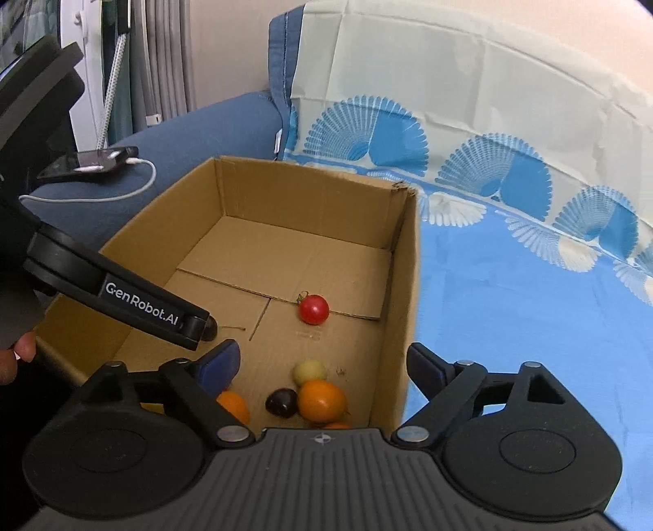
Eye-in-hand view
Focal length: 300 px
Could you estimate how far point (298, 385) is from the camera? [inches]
approximately 10.3 inches

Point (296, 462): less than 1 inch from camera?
no

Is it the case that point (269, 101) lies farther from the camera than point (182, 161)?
yes

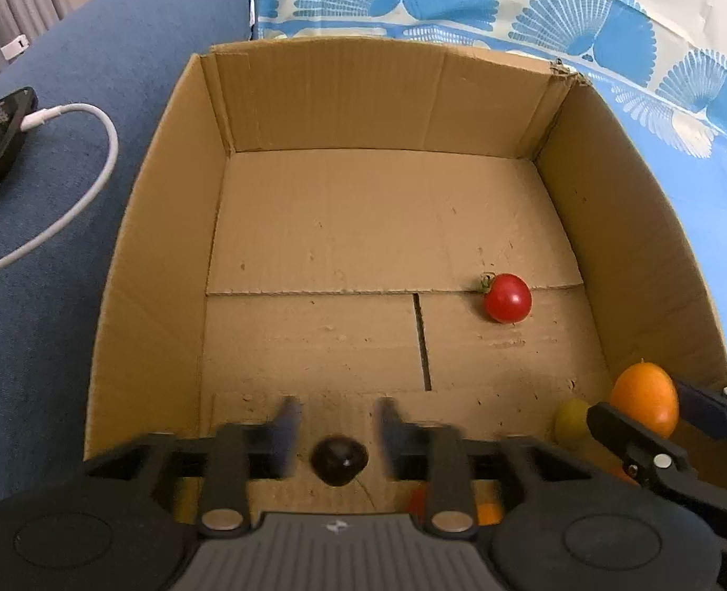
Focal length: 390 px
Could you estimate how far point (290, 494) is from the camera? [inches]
approximately 7.4 inches

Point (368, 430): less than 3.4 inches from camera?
no

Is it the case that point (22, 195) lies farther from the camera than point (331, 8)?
no

